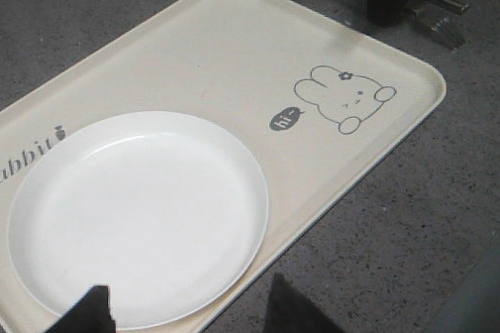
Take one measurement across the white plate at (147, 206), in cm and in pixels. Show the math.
Physical span ≈ 18.2 cm
Edges: (18, 191), (259, 245)
Span in the image = √((259 - 18)² + (245 - 191)²) = 247 px
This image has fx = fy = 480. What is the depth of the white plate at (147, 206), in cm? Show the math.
Distance from the camera = focal length · physical span / span in the image = 480 · 18.2 / 247 = 35.4 cm
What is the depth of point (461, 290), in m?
0.30
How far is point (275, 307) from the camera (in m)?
0.11
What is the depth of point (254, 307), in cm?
31.2
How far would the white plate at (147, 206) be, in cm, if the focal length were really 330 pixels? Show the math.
Distance from the camera = focal length · physical span / span in the image = 330 · 18.2 / 247 = 24.3 cm
